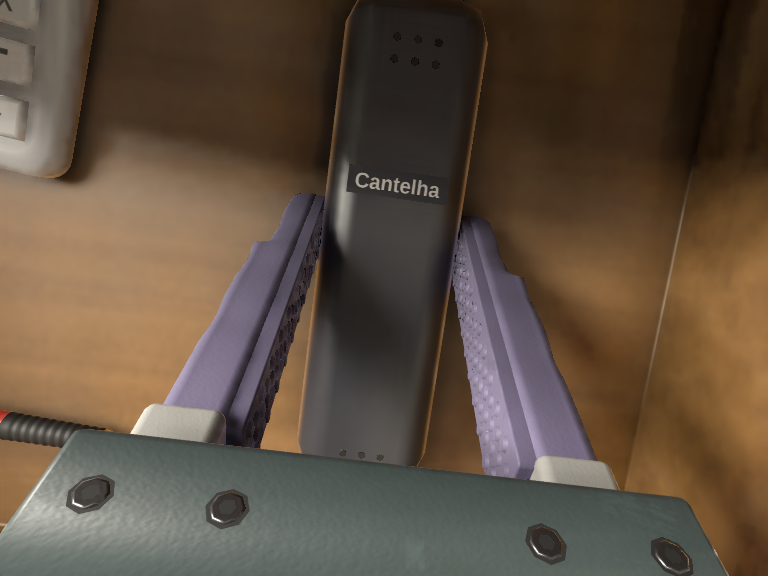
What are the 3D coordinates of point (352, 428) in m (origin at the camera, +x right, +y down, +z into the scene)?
(-0.010, 0.044, 0.154)

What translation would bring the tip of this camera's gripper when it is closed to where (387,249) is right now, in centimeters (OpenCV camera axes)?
(-0.1, 0.9, -2.1)

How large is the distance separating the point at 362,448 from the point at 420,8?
13.3 cm

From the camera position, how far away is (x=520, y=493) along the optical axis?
0.203ft

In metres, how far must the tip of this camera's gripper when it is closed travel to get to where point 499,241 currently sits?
0.042

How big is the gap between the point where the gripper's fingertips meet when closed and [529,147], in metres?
0.059

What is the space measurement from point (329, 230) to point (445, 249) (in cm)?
3.6

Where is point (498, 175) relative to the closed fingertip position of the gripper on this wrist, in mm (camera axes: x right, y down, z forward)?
(39, -20, 8)

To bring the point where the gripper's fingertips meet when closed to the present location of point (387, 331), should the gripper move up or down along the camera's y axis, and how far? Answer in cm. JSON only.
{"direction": "down", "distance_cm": 3.4}

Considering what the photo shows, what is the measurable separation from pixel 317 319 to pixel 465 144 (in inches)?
2.76

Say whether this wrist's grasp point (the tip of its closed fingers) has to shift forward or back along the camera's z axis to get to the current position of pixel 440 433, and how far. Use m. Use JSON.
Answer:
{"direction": "forward", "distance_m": 0.020}

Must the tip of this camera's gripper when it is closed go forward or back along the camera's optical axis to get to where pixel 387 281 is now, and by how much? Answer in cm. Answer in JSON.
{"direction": "back", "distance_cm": 1.9}

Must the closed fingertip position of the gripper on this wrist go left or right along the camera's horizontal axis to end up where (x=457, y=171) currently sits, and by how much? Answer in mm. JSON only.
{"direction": "right", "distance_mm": 20}

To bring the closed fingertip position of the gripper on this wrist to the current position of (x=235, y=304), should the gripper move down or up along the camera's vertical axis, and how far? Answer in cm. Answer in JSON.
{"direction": "down", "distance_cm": 2.4}

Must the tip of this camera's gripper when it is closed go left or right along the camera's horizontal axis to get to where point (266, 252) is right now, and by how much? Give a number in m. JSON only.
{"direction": "left", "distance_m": 0.032}

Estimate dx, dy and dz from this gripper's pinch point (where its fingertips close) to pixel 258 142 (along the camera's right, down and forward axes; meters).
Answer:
(-0.046, -0.030, 0.004)

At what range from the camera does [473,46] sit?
14.2cm

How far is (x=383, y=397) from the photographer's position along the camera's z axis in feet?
0.500

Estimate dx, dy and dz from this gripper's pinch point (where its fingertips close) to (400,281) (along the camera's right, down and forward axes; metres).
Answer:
(0.003, 0.019, -0.019)

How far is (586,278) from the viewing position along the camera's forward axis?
0.593ft
